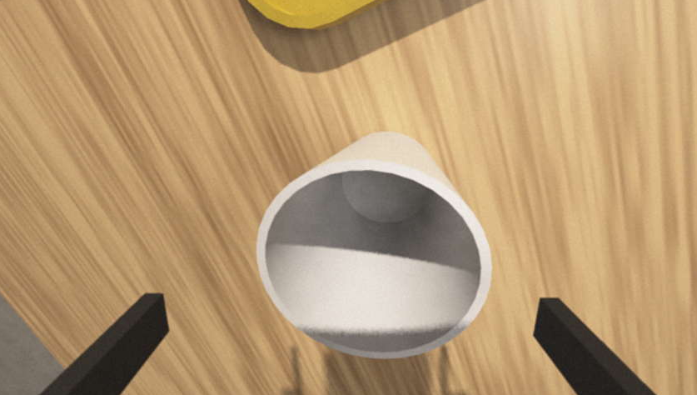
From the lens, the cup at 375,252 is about 0.167 metres away.
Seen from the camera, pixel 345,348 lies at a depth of 0.124 metres.
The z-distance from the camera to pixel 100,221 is 0.227 metres.
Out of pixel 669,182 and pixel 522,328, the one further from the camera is pixel 522,328.
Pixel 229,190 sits 0.201 metres from the camera.
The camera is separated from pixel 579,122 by 0.156 metres.
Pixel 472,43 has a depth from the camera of 0.150 metres.
